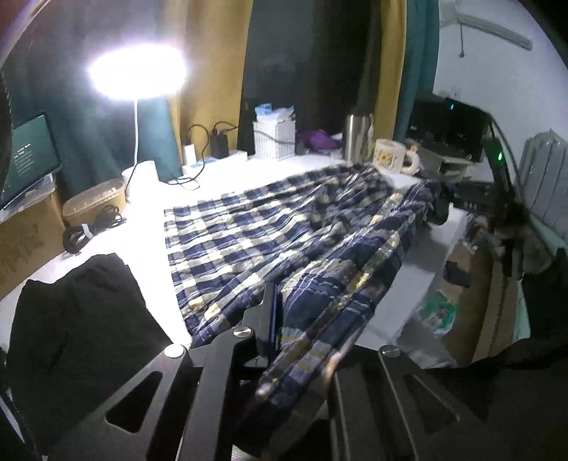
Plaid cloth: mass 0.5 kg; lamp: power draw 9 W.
If you measured from the camera, would pixel x=136, y=275 or pixel x=367, y=343 be closer?
Answer:
The closer one is pixel x=367, y=343.
what depth is pixel x=397, y=332 at
Answer:
The depth is 21.1 cm.
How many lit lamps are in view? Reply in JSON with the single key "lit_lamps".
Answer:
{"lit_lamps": 1}
Compared with pixel x=324, y=150, is the white-covered table @ x=149, y=220 closer to the camera?
Answer:
Yes.
Pixel x=179, y=364 and pixel x=272, y=246: which is further from the camera?
Answer:
My answer is pixel x=272, y=246.
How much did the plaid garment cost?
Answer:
The photo doesn't show what it cost, so I can't tell.
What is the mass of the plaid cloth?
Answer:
0.5 kg
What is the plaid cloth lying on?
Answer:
A white table.
